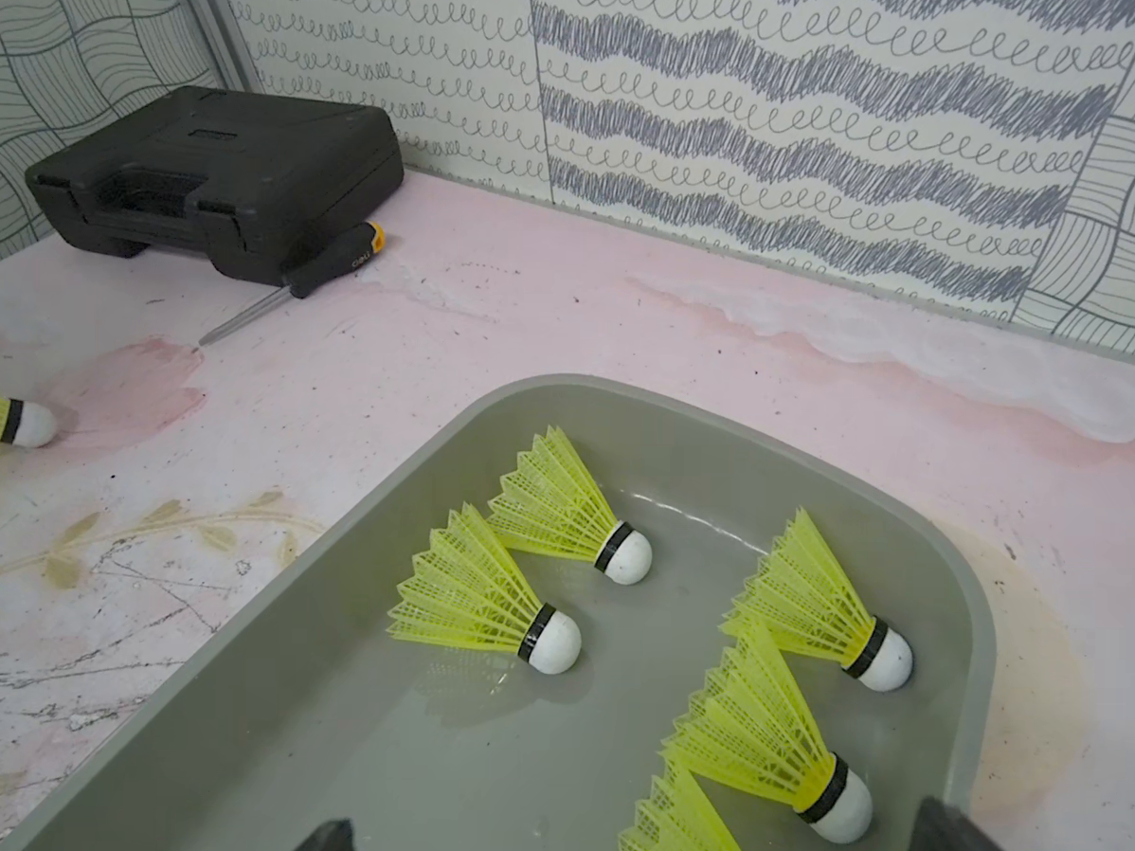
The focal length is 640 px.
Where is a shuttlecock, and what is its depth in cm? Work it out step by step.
Pixel: (801, 600)
Opposite edges: (759, 567), (910, 672)
Size in the image = √((910 − 759)² + (672 − 567)²) = 184 px
Physical size ≈ 7.8 cm
Depth = focal length × physical size / size in the image = 640 × 7.8 / 184 = 27.1 cm
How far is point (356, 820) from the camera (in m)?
0.26
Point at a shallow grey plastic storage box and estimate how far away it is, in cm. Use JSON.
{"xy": [485, 766], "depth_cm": 27.1}
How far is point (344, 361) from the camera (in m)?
0.45
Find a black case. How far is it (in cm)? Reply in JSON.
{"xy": [239, 177], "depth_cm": 48.3}
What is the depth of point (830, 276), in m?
0.53
